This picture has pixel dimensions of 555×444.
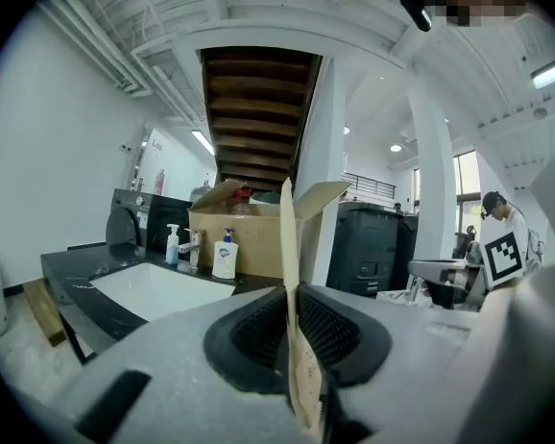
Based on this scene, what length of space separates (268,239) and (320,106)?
1556mm

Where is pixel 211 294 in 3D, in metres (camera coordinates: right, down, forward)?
(-0.211, 0.231, 0.419)

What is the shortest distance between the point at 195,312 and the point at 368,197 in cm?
680.6

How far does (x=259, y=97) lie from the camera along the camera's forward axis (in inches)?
55.71

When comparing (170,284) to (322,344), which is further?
(170,284)

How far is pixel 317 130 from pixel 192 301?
1.62 meters

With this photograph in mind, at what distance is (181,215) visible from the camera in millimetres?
1070

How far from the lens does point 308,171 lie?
4.810 feet

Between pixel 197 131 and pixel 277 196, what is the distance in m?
2.34

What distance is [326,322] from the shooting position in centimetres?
7.4

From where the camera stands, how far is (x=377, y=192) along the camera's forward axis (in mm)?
5500

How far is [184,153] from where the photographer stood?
2.87 m

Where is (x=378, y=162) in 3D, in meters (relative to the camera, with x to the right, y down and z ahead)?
(4.496, -2.636, 5.310)

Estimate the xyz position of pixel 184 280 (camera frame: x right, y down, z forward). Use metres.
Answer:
(-0.341, 0.214, 0.469)

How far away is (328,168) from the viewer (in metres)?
0.84

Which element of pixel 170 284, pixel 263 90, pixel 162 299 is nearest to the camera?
pixel 162 299

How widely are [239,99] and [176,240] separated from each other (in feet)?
6.00

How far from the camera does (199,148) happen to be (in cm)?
327.1

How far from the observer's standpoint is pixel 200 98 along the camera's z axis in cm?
166.0

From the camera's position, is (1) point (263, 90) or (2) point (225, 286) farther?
(1) point (263, 90)

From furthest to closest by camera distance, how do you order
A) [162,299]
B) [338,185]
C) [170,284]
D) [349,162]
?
[349,162]
[338,185]
[170,284]
[162,299]

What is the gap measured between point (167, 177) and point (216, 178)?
114.7cm
